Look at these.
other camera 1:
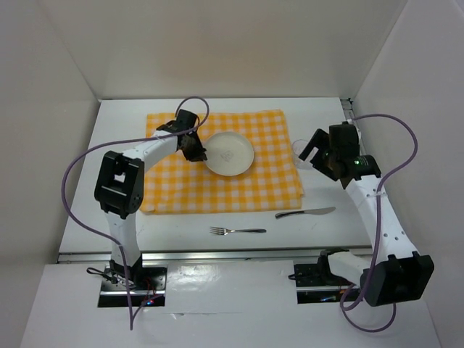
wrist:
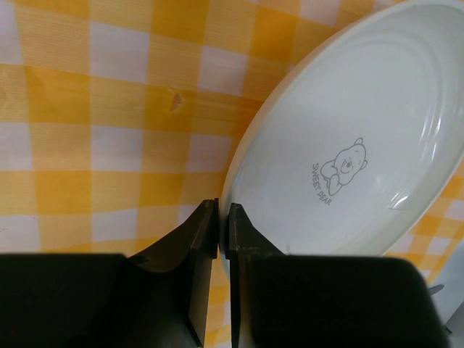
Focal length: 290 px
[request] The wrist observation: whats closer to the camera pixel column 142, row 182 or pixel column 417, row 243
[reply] pixel column 142, row 182
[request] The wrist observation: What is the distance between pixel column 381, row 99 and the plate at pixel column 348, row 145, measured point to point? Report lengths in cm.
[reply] 3.2
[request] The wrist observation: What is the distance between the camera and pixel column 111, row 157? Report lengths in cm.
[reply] 15.4
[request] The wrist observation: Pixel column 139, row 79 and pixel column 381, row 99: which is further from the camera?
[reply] pixel column 381, row 99
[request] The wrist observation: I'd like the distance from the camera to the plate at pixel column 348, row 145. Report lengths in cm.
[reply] 17.6
